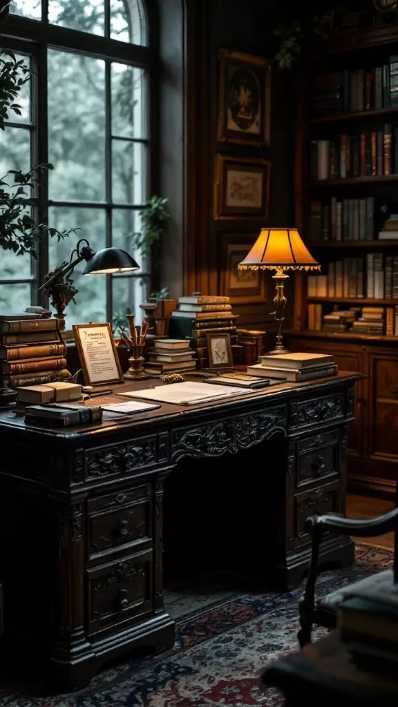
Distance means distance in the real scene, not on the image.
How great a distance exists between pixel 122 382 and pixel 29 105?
1.37m

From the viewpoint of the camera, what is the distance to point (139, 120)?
187 inches

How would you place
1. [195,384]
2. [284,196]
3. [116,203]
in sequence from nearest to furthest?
[195,384] < [116,203] < [284,196]

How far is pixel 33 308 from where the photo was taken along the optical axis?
366 cm

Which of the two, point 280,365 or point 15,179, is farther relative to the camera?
point 280,365

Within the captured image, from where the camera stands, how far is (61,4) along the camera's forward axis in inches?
166

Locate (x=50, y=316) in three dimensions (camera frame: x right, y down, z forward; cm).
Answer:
(-61, -15, 370)

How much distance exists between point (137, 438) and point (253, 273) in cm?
223

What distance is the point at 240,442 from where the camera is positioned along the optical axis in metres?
3.62

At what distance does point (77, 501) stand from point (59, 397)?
451 millimetres

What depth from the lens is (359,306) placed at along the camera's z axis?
5.53 meters

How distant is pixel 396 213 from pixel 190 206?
133 centimetres

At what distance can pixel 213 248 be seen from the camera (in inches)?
194

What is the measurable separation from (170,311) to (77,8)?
1.53m

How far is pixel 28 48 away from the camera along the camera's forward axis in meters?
4.09

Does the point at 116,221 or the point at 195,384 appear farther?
the point at 116,221

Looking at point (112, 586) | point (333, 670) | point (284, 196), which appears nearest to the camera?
point (333, 670)

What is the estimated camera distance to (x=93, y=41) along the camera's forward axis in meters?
4.38

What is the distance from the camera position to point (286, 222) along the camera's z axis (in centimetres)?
550

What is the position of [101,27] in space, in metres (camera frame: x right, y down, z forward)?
(-0.48, -1.62, 4.45)

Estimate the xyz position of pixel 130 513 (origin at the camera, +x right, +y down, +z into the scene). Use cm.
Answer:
(-24, 57, 321)

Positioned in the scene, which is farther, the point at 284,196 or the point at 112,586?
the point at 284,196

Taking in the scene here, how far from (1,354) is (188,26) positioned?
223cm
